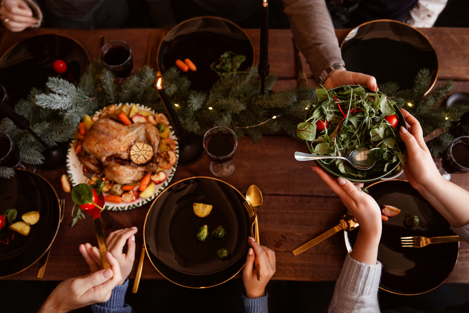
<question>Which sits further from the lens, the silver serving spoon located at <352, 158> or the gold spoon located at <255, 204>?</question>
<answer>That's the gold spoon.</answer>
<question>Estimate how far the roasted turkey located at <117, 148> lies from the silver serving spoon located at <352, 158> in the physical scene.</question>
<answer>Estimated: 21.6 in.</answer>
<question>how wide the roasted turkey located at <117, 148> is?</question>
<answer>It's about 6.4 in across.</answer>
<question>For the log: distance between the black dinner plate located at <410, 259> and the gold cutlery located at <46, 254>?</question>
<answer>I get 33.9 in.</answer>
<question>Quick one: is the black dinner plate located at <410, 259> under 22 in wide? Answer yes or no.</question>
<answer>yes</answer>
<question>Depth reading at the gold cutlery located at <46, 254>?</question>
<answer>It's 28.6 in away.</answer>
